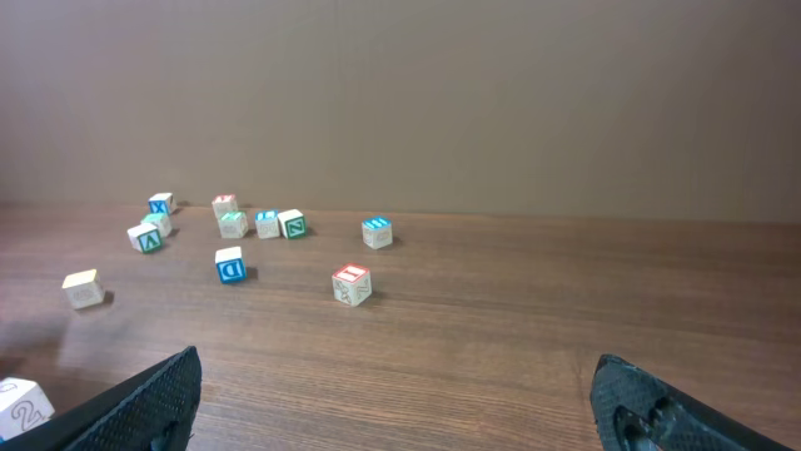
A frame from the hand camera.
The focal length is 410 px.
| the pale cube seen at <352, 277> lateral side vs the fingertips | left |
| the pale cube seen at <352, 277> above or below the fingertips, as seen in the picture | above |
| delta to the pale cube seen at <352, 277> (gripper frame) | left: 48 mm; down: 153 mm; forward: 286 mm |
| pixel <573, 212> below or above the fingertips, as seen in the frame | above |
